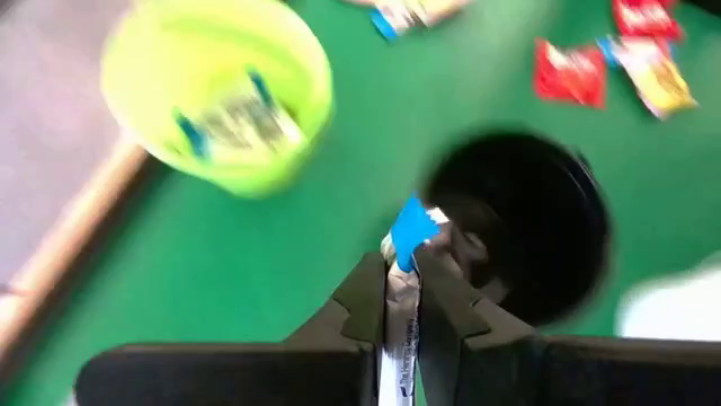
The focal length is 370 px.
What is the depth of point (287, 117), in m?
0.351
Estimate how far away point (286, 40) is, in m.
0.296
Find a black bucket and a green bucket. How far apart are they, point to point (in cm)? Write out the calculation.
Black bucket: at (512, 186), depth: about 32.2 cm
Green bucket: at (184, 46), depth: about 29.2 cm
Difference across the image: about 29.8 cm
Depth difference = 32.2 - 29.2 = 3.0 cm
Distance = sqrt(difference across the image^2 + depth difference^2) = sqrt(29.8^2 + 3.0^2) = 30.0 cm
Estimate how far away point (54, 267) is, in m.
0.307
